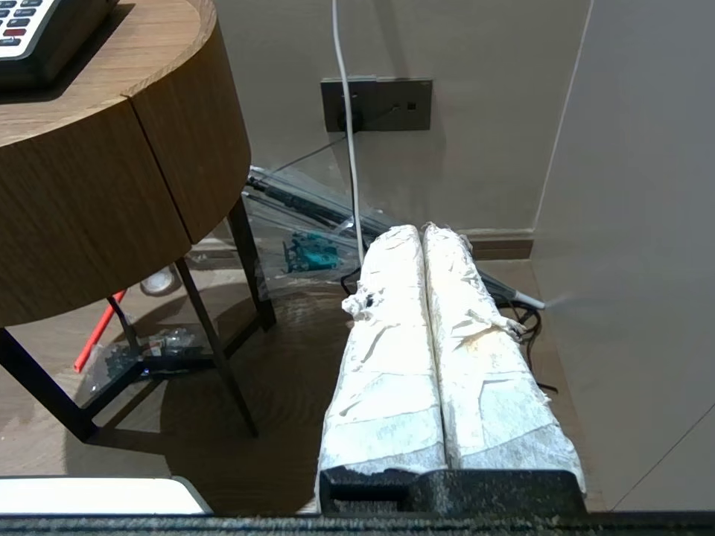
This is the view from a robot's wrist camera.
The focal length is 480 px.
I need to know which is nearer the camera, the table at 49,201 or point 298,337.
The table at 49,201

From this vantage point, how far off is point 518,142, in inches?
32.0 in

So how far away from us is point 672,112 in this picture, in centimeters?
46.6 cm

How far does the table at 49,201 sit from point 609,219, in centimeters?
61.0 cm

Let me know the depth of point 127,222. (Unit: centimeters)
40.5 cm

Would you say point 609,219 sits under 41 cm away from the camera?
No

